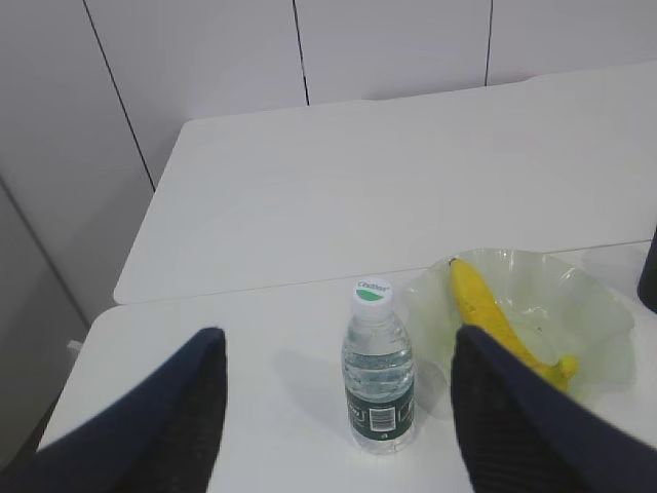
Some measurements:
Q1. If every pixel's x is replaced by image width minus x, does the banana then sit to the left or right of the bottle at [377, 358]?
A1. Left

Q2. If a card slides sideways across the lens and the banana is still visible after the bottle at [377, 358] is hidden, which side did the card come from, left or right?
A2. Left

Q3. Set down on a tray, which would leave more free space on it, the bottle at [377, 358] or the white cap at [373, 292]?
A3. The white cap

